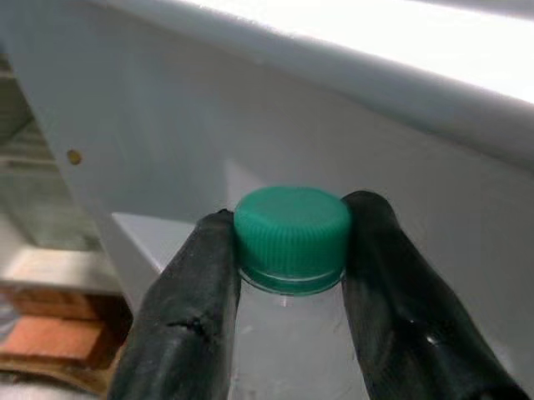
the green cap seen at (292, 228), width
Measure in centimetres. 2.6
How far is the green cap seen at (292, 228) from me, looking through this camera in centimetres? 7.5
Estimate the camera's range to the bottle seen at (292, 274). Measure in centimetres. 7.8
